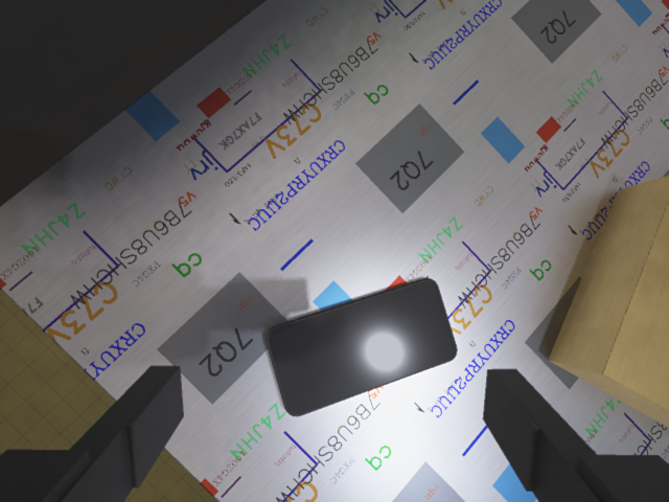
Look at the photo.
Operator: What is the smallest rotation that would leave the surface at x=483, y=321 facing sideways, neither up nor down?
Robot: about 90 deg
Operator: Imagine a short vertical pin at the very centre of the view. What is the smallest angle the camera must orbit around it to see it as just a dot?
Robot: about 11 deg
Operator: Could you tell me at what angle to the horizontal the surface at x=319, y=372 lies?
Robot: about 0 deg
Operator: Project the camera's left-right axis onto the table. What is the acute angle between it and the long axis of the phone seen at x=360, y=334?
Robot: about 17 deg
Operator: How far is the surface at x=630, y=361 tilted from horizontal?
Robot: about 0 deg
